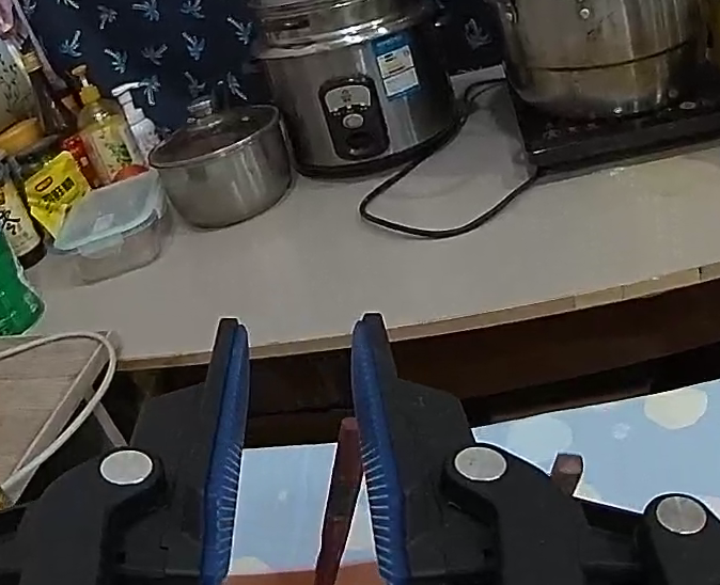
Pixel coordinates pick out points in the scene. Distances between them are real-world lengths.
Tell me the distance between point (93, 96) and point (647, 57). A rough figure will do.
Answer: I'd say 0.81 m.
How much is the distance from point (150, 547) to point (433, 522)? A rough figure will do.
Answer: I get 0.03 m.
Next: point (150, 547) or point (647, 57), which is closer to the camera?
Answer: Closer: point (150, 547)
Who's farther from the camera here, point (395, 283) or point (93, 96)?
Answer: Point (93, 96) is further away.
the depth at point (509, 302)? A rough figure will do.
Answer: Roughly 0.56 m from the viewpoint.
